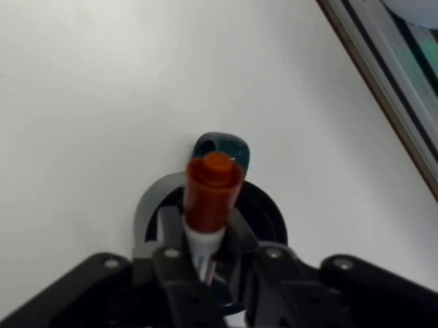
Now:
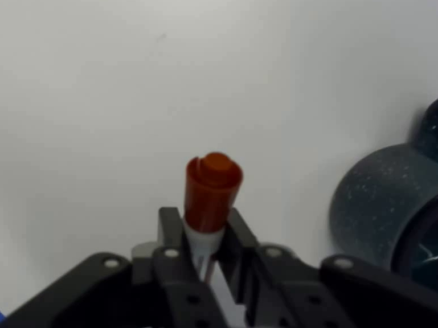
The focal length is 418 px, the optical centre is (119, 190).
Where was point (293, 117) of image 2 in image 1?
[103, 148]
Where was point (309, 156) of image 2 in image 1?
[116, 180]
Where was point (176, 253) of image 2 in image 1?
on the gripper
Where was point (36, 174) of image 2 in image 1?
out of view
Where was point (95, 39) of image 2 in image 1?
out of view
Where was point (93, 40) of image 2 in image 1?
out of view
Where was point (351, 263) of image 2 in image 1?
on the gripper
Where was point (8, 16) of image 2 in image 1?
out of view
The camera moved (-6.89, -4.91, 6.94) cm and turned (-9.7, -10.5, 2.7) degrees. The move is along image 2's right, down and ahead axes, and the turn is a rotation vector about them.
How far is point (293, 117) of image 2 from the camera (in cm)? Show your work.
Same point in image 1: (103, 148)
Lens distortion: small
Corrected for the turn = (103, 148) rotated by (9.7, 10.5, -2.7) degrees = (177, 73)
Shift in x = 177 − 293 = -116 px
Pixels from centre = 177 − 119 = 58 px
Depth = (focal length × move right − pixels from centre × move ahead) / shift = (418 × (-6.89) − 58 × 6.94) / (-116) = (-2880.02 − 402.52) / (-116) = -3282.54 / (-116) = 28.3 cm
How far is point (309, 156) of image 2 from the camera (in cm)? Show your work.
Same point in image 1: (116, 180)
Lens distortion: small
Corrected for the turn = (116, 180) rotated by (9.7, 10.5, -2.7) degrees = (192, 106)
Shift in x = 192 − 309 = -117 px
Pixels from centre = 192 − 119 = 73 px
Depth = (focal length × move right − pixels from centre × move ahead) / shift = (418 × (-6.89) − 73 × 6.94) / (-117) = (-2880.02 − 506.62) / (-117) = -3386.64 / (-117) = 28.9 cm
